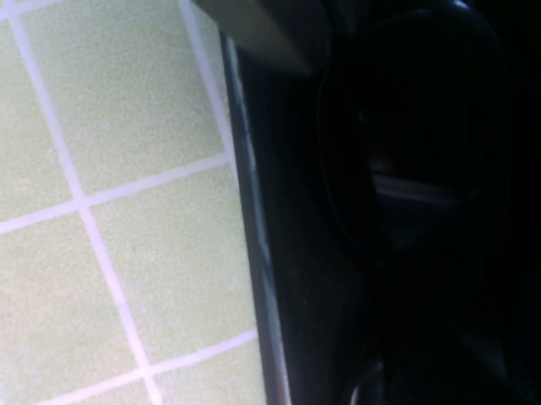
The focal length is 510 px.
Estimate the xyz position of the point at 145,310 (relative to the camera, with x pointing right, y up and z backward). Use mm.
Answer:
(-31, -27, -133)

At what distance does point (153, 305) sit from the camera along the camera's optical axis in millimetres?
133

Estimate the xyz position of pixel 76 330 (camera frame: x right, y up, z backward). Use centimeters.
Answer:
(-4.8, -3.2, -13.3)

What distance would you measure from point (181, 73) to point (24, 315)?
0.074 meters

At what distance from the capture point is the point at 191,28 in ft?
0.410

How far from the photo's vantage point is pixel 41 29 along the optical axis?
12.2cm

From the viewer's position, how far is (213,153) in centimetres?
12.9

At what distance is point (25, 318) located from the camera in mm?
132

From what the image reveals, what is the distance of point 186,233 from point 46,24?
6.0cm

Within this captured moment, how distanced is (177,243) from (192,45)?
0.163 ft

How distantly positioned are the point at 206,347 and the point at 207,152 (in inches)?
2.04

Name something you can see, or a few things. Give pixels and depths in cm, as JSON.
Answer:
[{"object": "dark lens", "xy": [397, 126], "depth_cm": 11.6}]

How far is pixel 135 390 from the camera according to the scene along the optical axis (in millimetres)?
137

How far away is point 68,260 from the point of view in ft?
0.426

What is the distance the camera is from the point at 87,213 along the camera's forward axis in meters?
0.129
